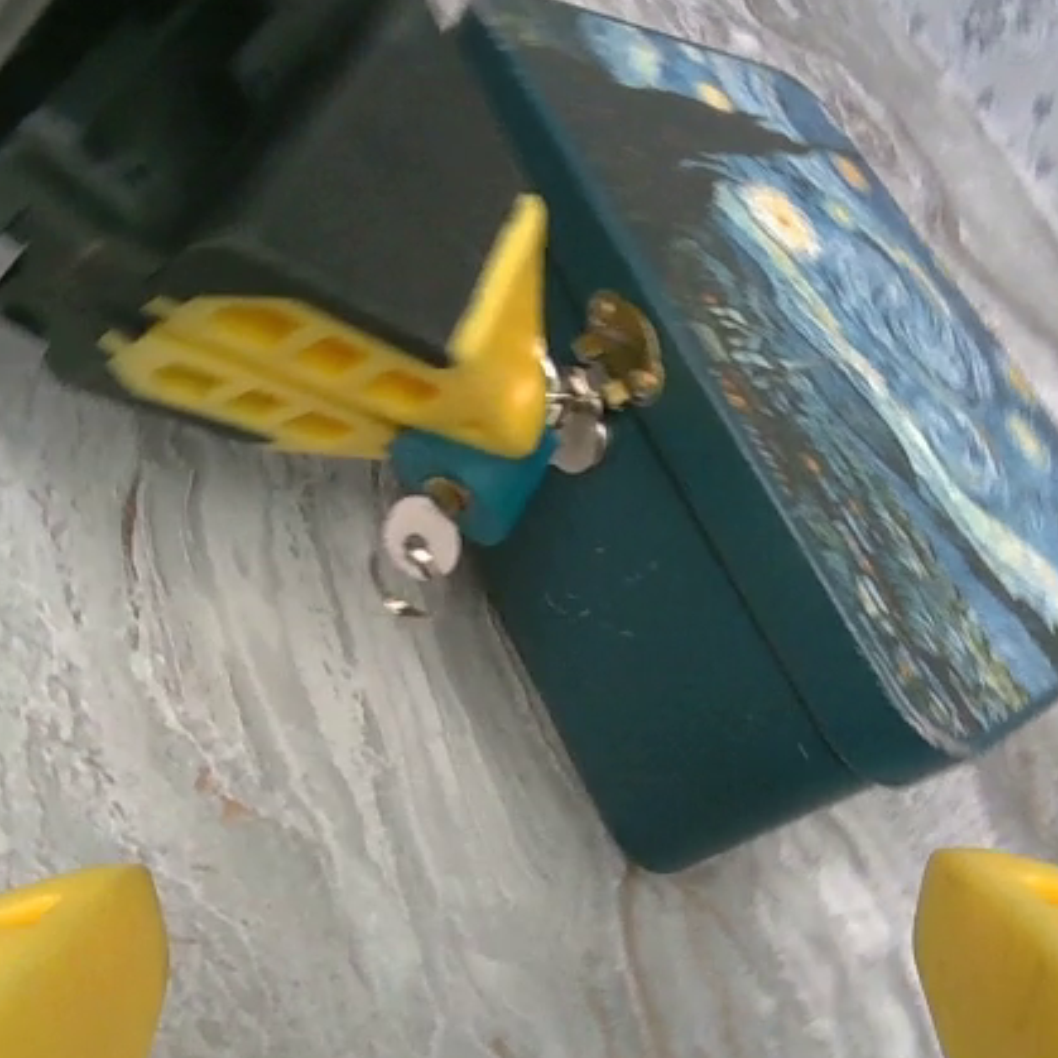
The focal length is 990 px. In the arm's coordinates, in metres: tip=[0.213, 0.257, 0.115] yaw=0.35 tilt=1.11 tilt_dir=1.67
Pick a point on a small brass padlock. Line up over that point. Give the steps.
Small brass padlock: at (582, 440)
Where the gripper would land: (272, 1045)
Gap right in the picture ≈ 0.030 m
Gap up in the picture ≈ 0.096 m
Picture right, in the arm's axes = (cos(yaw), sin(yaw)) = (cos(0.35), sin(0.35)) = (0.939, 0.343)
Picture up, in the arm's axes = (-sin(yaw), cos(yaw)) = (-0.343, 0.939)
Move = gap right × picture right + gap up × picture up = 0.030 × (0.939, 0.343) + 0.096 × (-0.343, 0.939) = (-0.005, 0.100) m
New position = tip + move = (0.213, 0.257) + (-0.005, 0.100) = (0.208, 0.357) m
Length of the move = √((-0.005)² + 0.100²) = 0.100 m
Lined up before the move (within 0.02 m)? 0.100 ≥ 0.02, so no
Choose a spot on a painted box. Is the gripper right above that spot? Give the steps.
Painted box: at (829, 354)
Where the gripper would land: (272, 1045)
Gap right in the picture ≈ 0.075 m
Gap up in the picture ≈ 0.117 m
Picture right, in the arm's axes = (cos(yaw), sin(yaw)) = (cos(0.35), sin(0.35)) = (0.939, 0.343)
Picture up, in the arm's axes = (-sin(yaw), cos(yaw)) = (-0.343, 0.939)
Move = gap right × picture right + gap up × picture up = 0.075 × (0.939, 0.343) + 0.117 × (-0.343, 0.939) = (0.030, 0.136) m
New position = tip + move = (0.213, 0.257) + (0.030, 0.136) = (0.243, 0.393) m
Length of the move = √(0.030² + 0.136²) = 0.139 m
Lined up (within 0.02 m)? 0.139 ≥ 0.02, so no
